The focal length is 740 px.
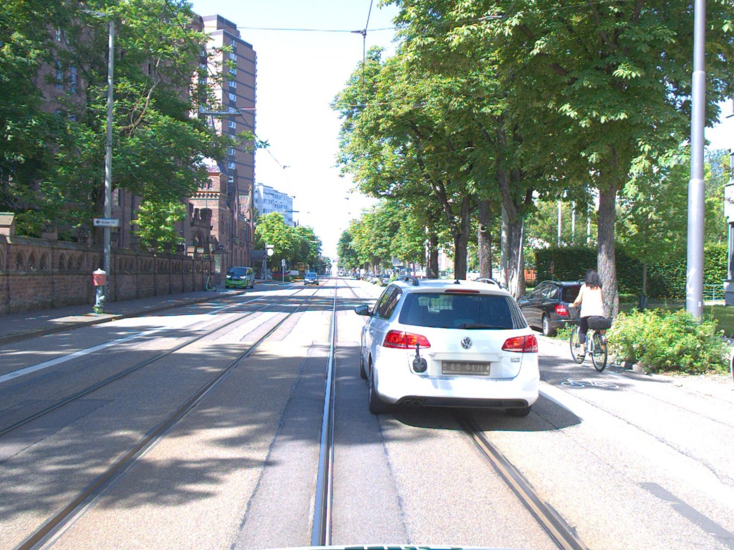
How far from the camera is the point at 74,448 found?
20.2 feet

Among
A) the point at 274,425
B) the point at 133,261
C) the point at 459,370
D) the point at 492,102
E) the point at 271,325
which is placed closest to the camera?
the point at 459,370

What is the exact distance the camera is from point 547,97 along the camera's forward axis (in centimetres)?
2023

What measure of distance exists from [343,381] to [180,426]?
3408 mm

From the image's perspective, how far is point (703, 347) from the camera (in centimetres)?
1337

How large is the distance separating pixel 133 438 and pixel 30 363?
6.16 m

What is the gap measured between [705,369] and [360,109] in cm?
2503

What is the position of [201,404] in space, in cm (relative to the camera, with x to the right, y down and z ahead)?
(-189, 141, 846)

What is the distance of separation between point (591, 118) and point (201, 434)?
11.0 m

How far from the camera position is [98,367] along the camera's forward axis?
1139cm

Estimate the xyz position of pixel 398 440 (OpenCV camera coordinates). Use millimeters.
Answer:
(292, 1440, 6785)

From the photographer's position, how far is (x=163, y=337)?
16.8 meters

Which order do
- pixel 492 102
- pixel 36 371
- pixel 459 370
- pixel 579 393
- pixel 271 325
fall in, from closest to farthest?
pixel 459 370
pixel 579 393
pixel 36 371
pixel 271 325
pixel 492 102

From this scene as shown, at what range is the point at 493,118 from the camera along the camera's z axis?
24876 mm

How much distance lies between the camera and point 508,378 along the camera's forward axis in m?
6.81

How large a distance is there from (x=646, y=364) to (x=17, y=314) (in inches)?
681

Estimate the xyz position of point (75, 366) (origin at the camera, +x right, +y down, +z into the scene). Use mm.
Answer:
(-4544, 1363, 11531)

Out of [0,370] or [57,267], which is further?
[57,267]

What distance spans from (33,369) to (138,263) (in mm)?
25355

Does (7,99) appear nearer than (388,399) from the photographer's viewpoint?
No

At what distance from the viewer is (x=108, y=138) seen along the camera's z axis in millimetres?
35074

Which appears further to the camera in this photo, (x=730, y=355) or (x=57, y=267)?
(x=57, y=267)

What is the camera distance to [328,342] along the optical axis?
15.6 m
